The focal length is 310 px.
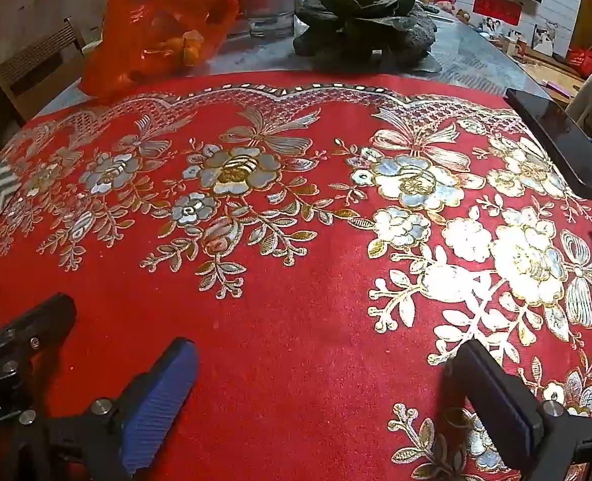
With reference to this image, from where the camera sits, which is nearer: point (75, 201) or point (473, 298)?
point (473, 298)

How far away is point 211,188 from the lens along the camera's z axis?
0.575ft

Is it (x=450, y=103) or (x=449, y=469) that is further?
(x=450, y=103)

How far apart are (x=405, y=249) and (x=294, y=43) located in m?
0.323

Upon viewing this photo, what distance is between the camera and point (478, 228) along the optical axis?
0.143m

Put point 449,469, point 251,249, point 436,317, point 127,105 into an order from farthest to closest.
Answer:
point 127,105
point 251,249
point 436,317
point 449,469

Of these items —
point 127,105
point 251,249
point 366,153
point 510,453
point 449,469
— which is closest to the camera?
point 510,453

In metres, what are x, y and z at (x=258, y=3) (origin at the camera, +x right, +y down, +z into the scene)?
(-0.064, -0.346, 0.352)

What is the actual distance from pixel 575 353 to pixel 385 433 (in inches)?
3.95

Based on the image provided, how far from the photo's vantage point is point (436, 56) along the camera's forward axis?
333 millimetres

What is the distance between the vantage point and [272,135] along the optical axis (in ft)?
0.674

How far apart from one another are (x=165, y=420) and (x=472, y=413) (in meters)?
0.109

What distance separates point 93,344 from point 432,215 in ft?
0.599

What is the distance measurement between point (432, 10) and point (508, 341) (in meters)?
0.863

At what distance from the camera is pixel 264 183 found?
0.570 feet

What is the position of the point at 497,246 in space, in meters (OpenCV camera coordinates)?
(0.103, 0.002, 0.135)

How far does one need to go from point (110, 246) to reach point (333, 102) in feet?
0.632

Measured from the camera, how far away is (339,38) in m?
0.294

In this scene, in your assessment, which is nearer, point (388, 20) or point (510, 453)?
point (510, 453)

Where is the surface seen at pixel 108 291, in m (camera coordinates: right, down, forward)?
(-0.097, 0.025, 0.137)

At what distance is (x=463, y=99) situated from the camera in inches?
9.37

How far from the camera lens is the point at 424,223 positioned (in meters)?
0.147

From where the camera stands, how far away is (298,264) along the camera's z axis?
13.8cm
